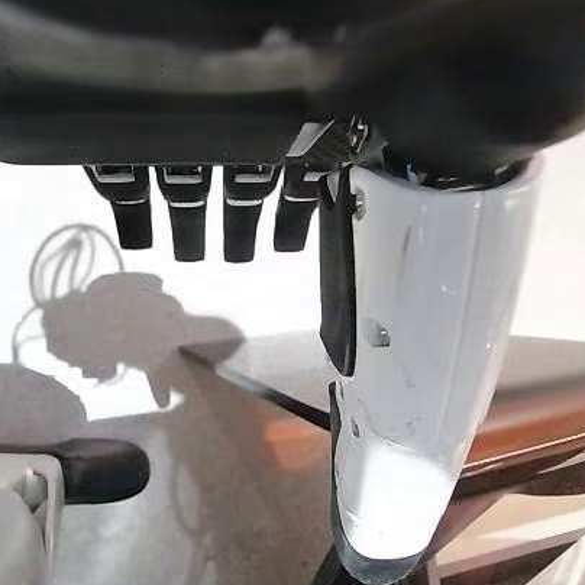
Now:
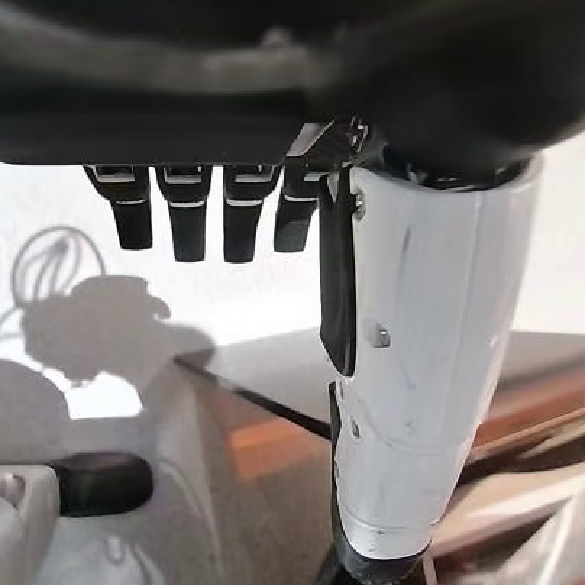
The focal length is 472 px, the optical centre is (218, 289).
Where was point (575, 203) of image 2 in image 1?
out of view
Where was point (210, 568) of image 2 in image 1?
[204, 568]
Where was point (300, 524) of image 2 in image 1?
[301, 531]
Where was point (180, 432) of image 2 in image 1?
[181, 424]
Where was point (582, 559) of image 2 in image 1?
out of view
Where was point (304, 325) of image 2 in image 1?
hidden
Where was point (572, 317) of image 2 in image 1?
out of view
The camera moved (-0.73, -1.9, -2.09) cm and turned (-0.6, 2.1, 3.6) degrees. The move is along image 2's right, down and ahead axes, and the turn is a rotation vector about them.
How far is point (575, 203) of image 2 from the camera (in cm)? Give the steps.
Match in image 1: out of view, so can't triangulate
Depth by eye ≈ 76.2 cm
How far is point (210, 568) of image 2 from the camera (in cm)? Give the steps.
Match in image 1: (204, 568)
Lens distortion: small
Without the rotation = (204, 568) rotated by (0.6, -2.1, -3.6) degrees = (204, 563)
Parallax in x = 204 - 210 = -6 px, too small to triangulate
Depth by eye ≈ 59.5 cm
